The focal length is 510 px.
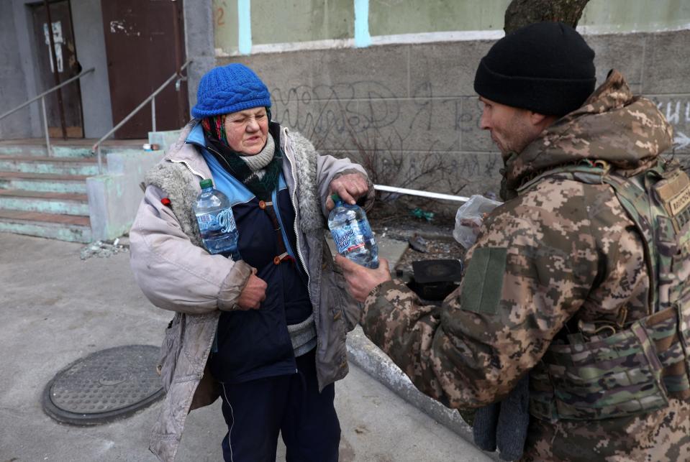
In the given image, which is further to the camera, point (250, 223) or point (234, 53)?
point (234, 53)

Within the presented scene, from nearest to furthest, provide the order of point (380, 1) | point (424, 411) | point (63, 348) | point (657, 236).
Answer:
point (657, 236)
point (424, 411)
point (63, 348)
point (380, 1)

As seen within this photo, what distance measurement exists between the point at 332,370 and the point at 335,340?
0.12 meters

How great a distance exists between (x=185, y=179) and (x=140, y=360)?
2.07 m

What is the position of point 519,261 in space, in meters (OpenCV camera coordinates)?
(0.38, 0.07, 1.12)

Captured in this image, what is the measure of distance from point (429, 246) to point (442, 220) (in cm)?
83

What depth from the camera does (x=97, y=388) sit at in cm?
310

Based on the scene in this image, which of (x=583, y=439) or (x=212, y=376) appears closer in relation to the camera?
(x=583, y=439)

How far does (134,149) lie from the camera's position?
21.8ft

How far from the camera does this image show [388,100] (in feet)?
19.4

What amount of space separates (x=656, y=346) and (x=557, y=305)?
0.92 feet

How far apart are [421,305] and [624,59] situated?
16.0 ft

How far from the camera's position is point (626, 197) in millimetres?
1131

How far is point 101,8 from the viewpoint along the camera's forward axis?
735 centimetres

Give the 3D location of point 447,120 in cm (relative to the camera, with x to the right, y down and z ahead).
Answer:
(116, -125, 575)

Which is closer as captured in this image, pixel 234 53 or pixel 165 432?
pixel 165 432

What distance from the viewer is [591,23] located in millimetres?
5094

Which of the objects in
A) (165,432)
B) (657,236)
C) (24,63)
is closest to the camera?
(657,236)

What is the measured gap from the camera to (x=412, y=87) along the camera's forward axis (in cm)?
579

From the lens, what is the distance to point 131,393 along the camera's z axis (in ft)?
10.0

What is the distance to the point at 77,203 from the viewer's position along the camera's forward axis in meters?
6.07

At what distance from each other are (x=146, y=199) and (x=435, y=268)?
2.51m

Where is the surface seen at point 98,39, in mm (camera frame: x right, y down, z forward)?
(-3832, -2980, 7949)
